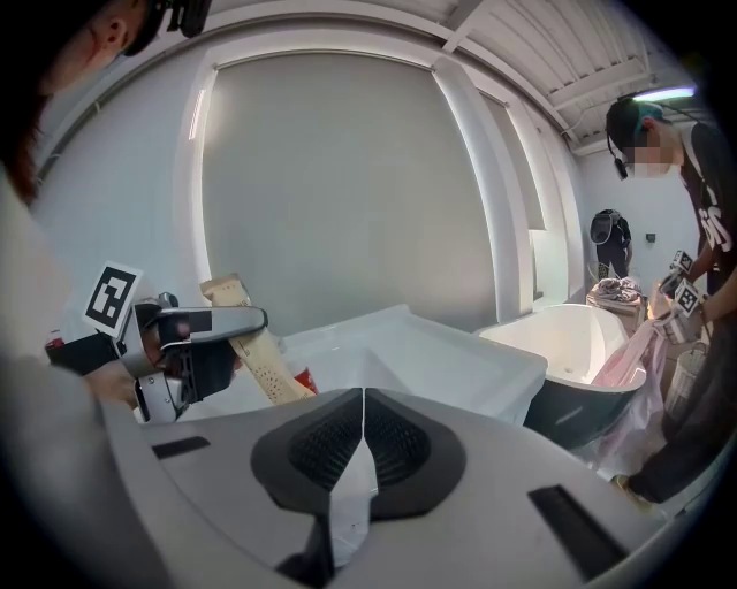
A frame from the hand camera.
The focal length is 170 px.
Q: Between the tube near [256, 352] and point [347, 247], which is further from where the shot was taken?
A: point [347, 247]
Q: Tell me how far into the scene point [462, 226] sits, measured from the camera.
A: 34.2 in
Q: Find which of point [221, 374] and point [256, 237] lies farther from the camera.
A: point [256, 237]
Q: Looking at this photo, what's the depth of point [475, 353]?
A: 13.2 in
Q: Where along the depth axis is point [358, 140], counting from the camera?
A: 25.9 in
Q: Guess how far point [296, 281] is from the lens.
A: 25.8 in
